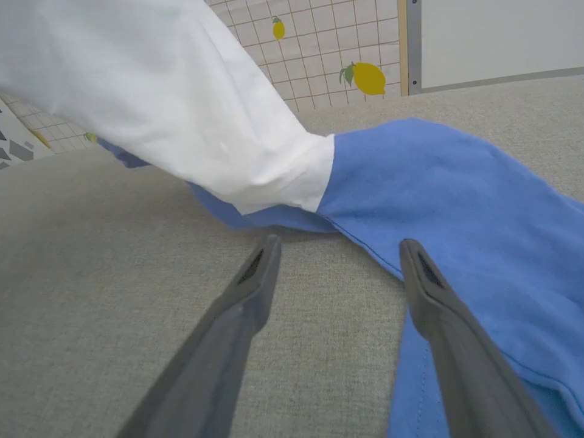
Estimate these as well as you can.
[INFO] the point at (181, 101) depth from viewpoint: 14.5 cm
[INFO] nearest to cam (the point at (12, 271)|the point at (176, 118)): The point at (176, 118)
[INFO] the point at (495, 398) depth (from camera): 5.2 cm
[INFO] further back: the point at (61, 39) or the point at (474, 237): The point at (474, 237)
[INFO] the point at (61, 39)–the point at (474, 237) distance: 20.3 cm
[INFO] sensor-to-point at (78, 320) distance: 19.7 cm
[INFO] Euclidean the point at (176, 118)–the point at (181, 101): 0.8 cm
